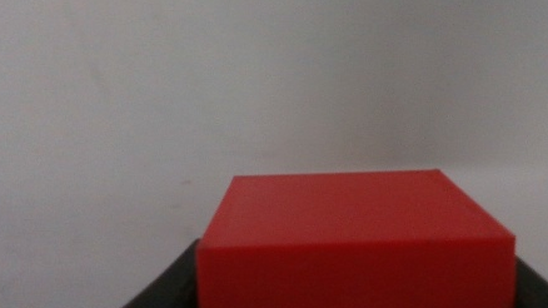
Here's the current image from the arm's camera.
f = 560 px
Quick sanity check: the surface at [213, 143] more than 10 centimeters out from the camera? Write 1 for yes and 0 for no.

1

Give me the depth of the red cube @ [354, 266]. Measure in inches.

3.7 inches

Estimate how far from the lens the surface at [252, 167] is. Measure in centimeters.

17.0 centimeters

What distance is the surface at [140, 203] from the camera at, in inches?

6.7 inches

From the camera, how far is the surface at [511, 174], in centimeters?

17.4 centimeters

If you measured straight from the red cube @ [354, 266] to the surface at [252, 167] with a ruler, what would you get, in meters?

0.081 meters

